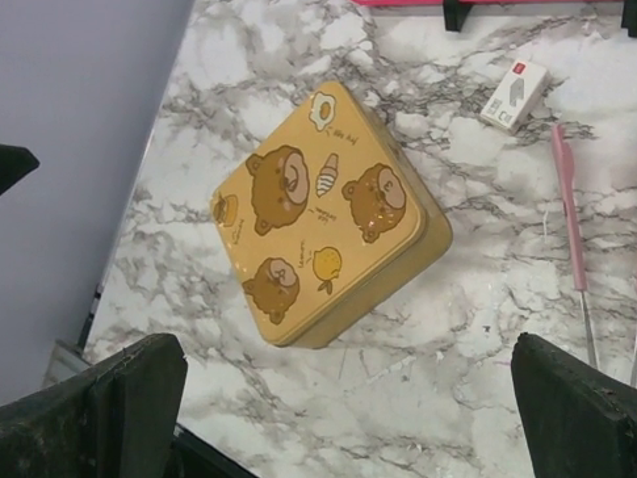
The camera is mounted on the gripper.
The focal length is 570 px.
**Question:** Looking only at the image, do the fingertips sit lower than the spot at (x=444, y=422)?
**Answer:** No.

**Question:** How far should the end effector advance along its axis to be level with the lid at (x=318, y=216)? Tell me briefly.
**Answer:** 27.6 cm from the fingertips.

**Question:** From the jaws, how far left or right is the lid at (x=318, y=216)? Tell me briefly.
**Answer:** 3.5 cm left, roughly.

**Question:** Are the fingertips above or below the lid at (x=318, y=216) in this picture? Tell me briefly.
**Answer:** The fingertips appear below the lid at (x=318, y=216) in the picture.

